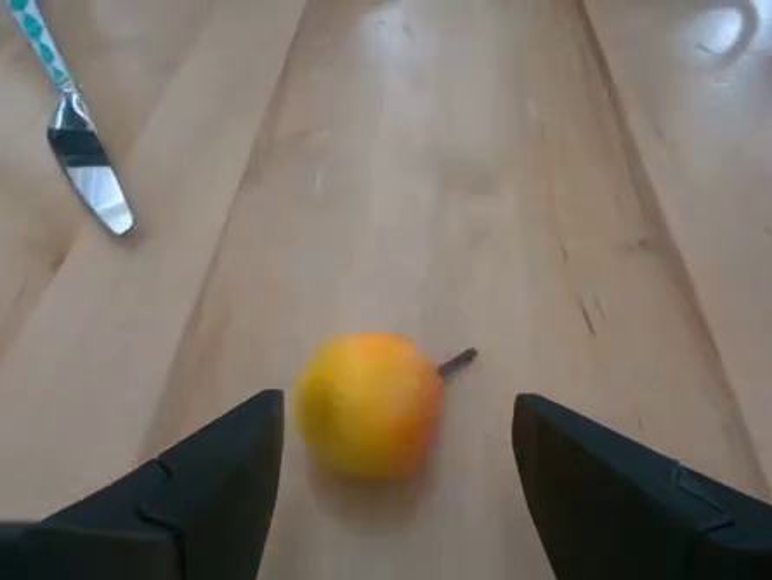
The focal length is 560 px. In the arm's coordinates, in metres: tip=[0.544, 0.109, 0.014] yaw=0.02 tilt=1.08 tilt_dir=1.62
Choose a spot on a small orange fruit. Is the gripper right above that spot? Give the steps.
Small orange fruit: at (370, 403)
Where the gripper would land: (408, 429)
Gap right in the picture ≈ -0.007 m
Gap up in the picture ≈ 0.004 m
Picture right, in the arm's axes = (cos(yaw), sin(yaw)) = (cos(0.02), sin(0.02)) = (1.000, 0.020)
Picture up, in the arm's axes = (-sin(yaw), cos(yaw)) = (-0.020, 1.000)
Move = gap right × picture right + gap up × picture up = -0.007 × (1.000, 0.020) + 0.004 × (-0.020, 1.000) = (-0.007, 0.004) m
Target = tip + move = (0.544, 0.109) + (-0.007, 0.004) = (0.537, 0.113) m
Length of the move = √((-0.007)² + 0.004²) = 0.008 m
Lined up (within 0.02 m)? 0.008 < 0.02, so yes
